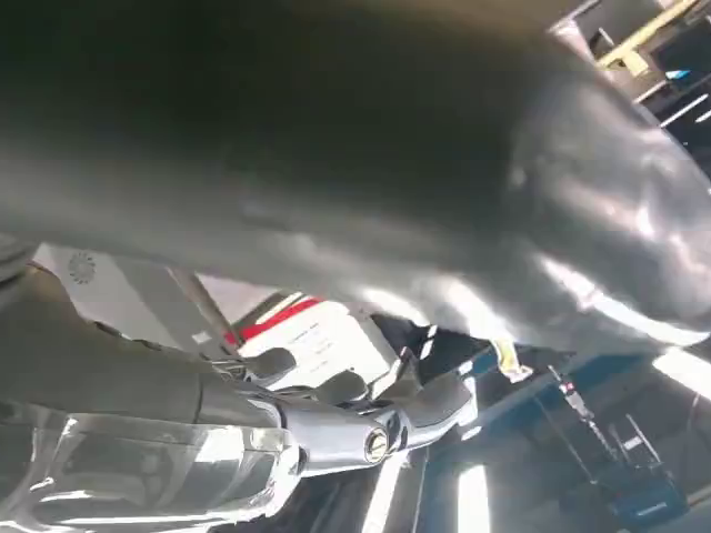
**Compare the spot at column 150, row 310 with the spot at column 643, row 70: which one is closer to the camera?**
spot at column 150, row 310

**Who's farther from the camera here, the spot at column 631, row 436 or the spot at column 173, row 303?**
spot at column 631, row 436

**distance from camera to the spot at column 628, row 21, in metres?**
2.43

